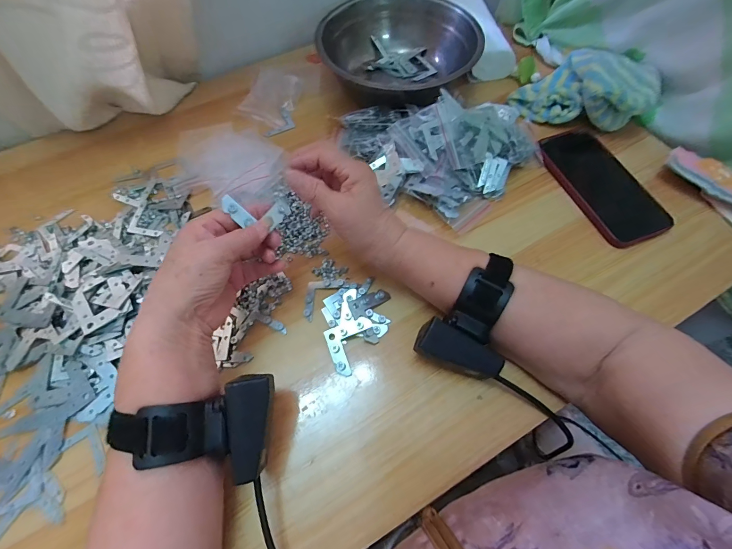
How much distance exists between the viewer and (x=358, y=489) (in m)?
0.275

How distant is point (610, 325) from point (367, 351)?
0.196 meters

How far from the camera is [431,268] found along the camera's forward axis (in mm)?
292

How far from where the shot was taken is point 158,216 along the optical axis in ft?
1.319

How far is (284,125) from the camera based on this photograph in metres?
0.472

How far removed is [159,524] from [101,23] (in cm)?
43.5

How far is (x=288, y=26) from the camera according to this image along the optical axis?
1.782ft

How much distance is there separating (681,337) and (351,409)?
0.839ft

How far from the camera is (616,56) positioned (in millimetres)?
451

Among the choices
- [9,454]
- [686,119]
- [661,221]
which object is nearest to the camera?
[9,454]

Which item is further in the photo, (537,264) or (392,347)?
(537,264)

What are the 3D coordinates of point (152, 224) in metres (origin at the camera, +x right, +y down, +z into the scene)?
(-0.244, -0.058, 0.396)

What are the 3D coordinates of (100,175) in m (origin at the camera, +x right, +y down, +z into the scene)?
(-0.342, -0.127, 0.445)

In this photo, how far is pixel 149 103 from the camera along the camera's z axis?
43.1 centimetres

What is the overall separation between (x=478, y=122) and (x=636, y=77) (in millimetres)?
231

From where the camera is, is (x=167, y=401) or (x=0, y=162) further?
(x=0, y=162)

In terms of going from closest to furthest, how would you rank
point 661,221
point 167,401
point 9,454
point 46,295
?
point 167,401 < point 9,454 < point 46,295 < point 661,221

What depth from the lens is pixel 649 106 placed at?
420mm

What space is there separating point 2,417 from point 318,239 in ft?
1.072

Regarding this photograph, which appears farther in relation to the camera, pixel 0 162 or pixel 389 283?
pixel 0 162

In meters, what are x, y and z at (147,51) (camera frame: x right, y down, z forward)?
(-0.280, -0.286, 0.444)

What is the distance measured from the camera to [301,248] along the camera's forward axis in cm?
38.0

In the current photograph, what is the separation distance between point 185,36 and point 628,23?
0.572 meters
